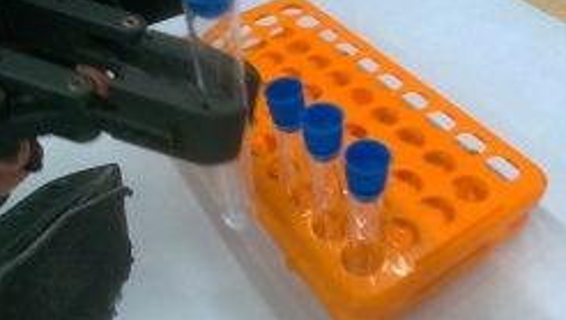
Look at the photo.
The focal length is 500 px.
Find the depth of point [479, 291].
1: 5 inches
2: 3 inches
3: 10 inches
3: 10 inches
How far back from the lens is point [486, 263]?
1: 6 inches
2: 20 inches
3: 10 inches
3: 10 inches
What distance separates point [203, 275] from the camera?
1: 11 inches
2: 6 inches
1: 11 inches
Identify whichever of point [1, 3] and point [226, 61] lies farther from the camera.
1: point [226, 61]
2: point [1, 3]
2: point [1, 3]
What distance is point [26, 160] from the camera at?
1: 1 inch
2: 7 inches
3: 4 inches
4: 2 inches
2: 7 inches
